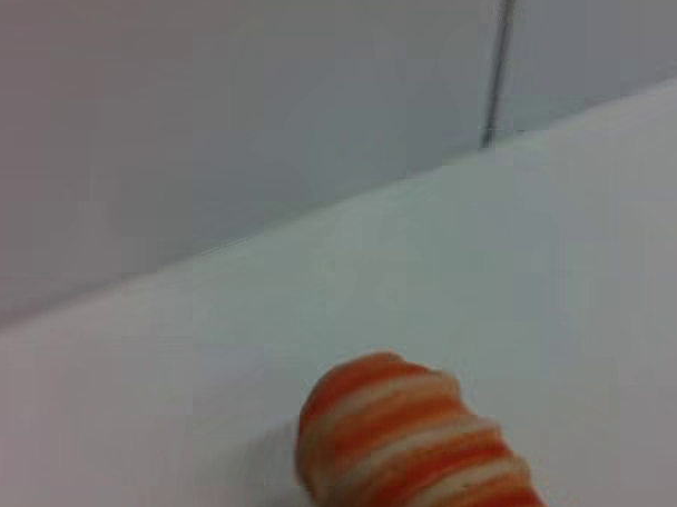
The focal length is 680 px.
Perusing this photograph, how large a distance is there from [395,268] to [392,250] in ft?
0.040

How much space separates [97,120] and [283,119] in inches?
3.24

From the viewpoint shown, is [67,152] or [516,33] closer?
[67,152]

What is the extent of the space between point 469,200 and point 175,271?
0.532 ft

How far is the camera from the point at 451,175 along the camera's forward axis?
386mm

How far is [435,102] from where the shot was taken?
13.76 inches

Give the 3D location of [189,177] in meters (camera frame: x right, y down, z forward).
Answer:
(-0.069, -0.035, 0.314)

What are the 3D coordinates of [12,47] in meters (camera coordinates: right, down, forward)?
(-0.115, -0.073, 0.241)

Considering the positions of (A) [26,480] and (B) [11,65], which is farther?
(A) [26,480]

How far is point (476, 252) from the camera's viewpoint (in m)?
0.349

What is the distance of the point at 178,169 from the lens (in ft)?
1.010

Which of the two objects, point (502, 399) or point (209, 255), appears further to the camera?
point (209, 255)

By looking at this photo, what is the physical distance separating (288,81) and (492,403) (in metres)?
0.166

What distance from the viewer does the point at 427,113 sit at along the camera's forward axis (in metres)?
0.352

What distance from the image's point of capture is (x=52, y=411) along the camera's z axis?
30.5 cm

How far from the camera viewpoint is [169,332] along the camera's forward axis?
32.9cm

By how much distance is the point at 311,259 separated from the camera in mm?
353
